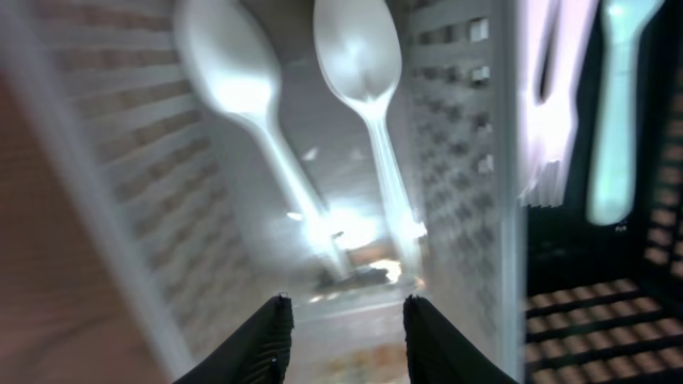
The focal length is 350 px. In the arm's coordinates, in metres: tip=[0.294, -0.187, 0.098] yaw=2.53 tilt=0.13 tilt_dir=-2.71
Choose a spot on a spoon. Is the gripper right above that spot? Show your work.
Spoon: at (226, 51)
Spot straight below the gripper: (330, 189)
Offset right in the picture ≈ -0.050 m
Offset up in the picture ≈ 0.071 m
Picture right, in the arm's axes = (cos(yaw), sin(yaw)) = (cos(2.53), sin(2.53)) = (-0.819, 0.574)
Picture up, in the arm's axes = (-sin(yaw), cos(yaw)) = (-0.574, -0.819)
Move = offset right × picture right + offset up × picture up = -0.050 × (-0.819, 0.574) + 0.071 × (-0.574, -0.819) = (0.000, -0.087) m
Goal = tip + move = (0.294, -0.187) + (0.000, -0.087) = (0.294, -0.274) m
Distance to move = √(0.000² + (-0.087)²) = 0.087 m
Lined up (within 0.02 m)? 0.087 ≥ 0.02, so no
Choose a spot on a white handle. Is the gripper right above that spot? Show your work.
White handle: at (395, 196)
Spot straight below the gripper: (330, 189)
Offset right in the picture ≈ 0.036 m
Offset up in the picture ≈ -0.005 m
Picture right, in the arm's axes = (cos(yaw), sin(yaw)) = (cos(2.53), sin(2.53)) = (-0.819, 0.574)
Picture up, in the arm's axes = (-sin(yaw), cos(yaw)) = (-0.574, -0.819)
Move = offset right × picture right + offset up × picture up = 0.036 × (-0.819, 0.574) + (-0.005) × (-0.574, -0.819) = (-0.027, 0.025) m
Goal = tip + move = (0.294, -0.187) + (-0.027, 0.025) = (0.267, -0.162) m
Distance to move = √((-0.027)² + 0.025²) = 0.037 m
Lined up (within 0.02 m)? 0.037 ≥ 0.02, so no
